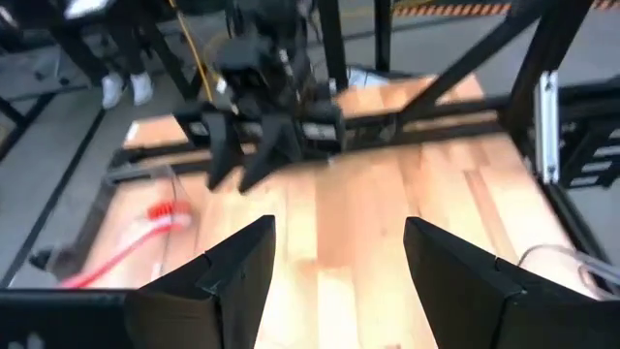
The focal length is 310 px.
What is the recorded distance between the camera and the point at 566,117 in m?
0.514

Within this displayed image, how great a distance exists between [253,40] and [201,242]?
13.15 inches

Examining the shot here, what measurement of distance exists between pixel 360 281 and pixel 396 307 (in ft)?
0.181

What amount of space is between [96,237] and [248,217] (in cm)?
27.4

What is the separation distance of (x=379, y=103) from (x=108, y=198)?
55.2 cm

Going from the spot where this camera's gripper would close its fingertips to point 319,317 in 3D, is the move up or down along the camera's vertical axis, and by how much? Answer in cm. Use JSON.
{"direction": "down", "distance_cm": 16.0}

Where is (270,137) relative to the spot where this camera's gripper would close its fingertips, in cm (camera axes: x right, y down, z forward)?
(-5.1, -5.9, 19.5)

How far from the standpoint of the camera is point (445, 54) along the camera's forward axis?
2.103 metres

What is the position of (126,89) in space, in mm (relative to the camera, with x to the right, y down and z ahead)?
(-1508, -715, 2518)

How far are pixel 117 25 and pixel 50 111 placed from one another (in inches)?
50.29

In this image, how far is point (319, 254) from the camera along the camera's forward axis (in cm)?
45.5

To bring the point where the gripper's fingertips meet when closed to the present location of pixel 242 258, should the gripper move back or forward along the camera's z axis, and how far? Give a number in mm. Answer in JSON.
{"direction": "back", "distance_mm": 37}

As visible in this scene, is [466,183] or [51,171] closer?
[466,183]

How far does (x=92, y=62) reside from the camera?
2.245 metres

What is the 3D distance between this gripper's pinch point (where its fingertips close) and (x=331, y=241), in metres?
0.363

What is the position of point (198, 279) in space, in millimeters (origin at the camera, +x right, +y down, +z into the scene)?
(-23, 21, 63)

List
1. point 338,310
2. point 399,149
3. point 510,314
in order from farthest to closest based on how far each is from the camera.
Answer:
point 399,149, point 338,310, point 510,314

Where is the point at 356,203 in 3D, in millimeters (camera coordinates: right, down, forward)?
(70, 40, 497)

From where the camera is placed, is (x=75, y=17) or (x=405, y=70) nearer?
(x=75, y=17)

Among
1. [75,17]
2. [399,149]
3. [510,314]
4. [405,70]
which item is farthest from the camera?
[405,70]

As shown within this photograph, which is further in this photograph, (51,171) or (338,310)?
(51,171)

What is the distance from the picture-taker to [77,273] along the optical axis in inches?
19.59

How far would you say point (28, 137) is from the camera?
2.386 m

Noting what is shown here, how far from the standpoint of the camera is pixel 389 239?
45.0 cm

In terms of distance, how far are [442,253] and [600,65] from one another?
2.463 meters

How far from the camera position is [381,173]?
526mm

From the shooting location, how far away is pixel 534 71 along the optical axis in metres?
0.445
